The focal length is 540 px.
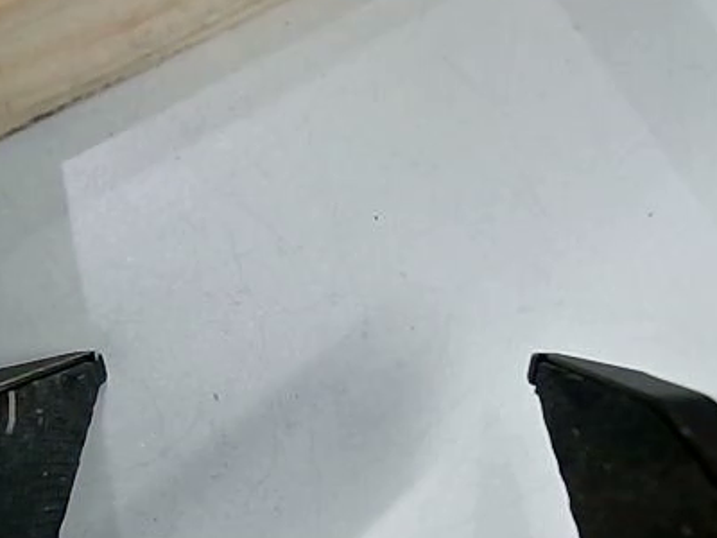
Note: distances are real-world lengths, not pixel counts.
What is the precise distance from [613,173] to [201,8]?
10.9 centimetres

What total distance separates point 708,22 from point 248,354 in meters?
0.167

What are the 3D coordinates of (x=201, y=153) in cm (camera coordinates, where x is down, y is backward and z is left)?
(-2.4, -11.8, 3.4)

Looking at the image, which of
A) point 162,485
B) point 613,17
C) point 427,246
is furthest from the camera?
point 613,17

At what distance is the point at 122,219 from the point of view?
0.357 ft

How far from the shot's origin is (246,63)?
0.127 meters

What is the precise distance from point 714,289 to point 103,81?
0.157 meters

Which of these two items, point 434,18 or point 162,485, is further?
point 434,18

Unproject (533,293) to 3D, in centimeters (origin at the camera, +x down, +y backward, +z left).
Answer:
(0.6, -13.5, -4.2)

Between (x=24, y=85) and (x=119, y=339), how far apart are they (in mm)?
50

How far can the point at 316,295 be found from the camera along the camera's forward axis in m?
0.117

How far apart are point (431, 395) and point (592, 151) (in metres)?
0.080

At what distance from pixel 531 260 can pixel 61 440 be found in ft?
0.357

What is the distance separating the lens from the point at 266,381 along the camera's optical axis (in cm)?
10.9

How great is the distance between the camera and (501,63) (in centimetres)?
15.0

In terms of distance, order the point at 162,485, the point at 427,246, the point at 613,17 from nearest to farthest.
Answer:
1. the point at 162,485
2. the point at 427,246
3. the point at 613,17

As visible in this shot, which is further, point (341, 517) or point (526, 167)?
point (526, 167)

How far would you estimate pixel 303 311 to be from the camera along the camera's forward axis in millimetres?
115

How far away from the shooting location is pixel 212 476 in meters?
0.100

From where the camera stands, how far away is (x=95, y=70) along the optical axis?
0.111m

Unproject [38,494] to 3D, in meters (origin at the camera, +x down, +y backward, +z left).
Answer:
(0.033, -0.074, 0.047)

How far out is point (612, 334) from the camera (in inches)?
5.42
